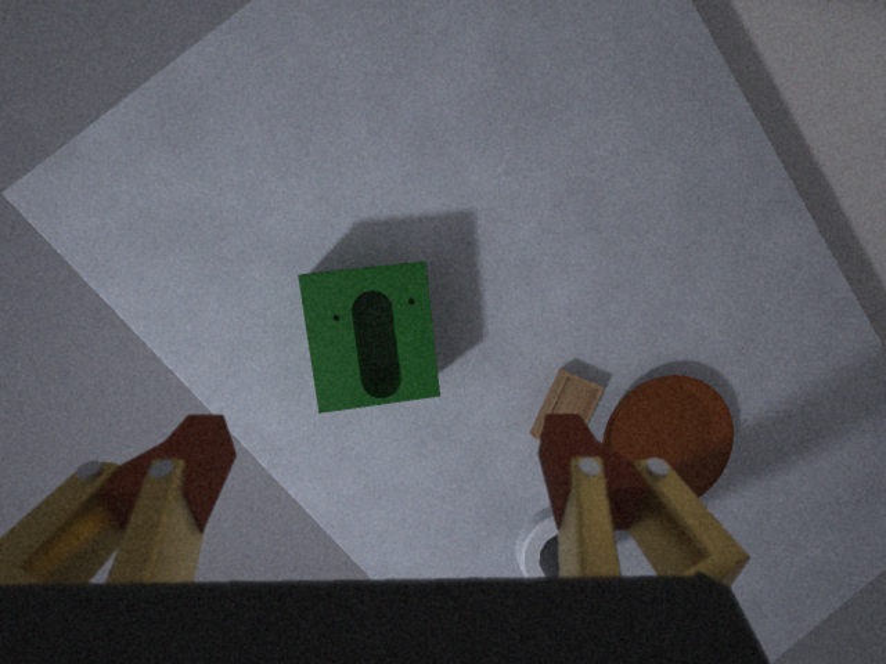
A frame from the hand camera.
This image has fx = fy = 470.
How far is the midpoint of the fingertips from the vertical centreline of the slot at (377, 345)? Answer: 2.2cm
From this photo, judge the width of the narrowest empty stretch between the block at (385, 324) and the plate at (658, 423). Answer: 17.9cm
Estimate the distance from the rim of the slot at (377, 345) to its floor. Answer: 4.7cm
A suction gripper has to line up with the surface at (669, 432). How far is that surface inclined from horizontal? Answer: 0 deg
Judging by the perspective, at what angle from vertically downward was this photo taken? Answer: 12 deg
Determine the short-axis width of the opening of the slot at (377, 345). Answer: 3.3cm
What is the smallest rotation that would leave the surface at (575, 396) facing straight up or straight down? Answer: 0 deg
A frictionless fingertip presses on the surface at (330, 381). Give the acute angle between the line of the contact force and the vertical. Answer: 0 deg
